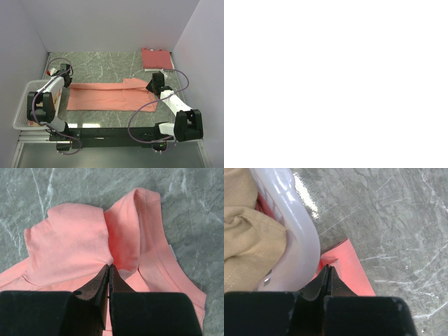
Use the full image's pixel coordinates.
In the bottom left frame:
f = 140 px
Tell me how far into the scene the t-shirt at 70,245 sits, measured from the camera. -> 8.3 in
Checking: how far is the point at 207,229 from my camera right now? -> 6.9 in
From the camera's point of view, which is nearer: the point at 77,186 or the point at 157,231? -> the point at 157,231
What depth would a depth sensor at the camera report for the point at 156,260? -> 7.7 in
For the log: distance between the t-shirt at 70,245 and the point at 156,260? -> 5.1 in
